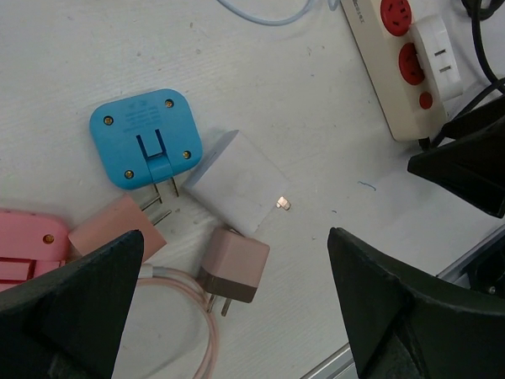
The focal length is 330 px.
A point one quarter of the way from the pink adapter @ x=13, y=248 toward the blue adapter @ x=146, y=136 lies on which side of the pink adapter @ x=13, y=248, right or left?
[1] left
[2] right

[2]

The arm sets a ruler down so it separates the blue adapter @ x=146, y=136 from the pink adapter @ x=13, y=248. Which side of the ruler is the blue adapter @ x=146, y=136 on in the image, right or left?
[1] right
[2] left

[1]

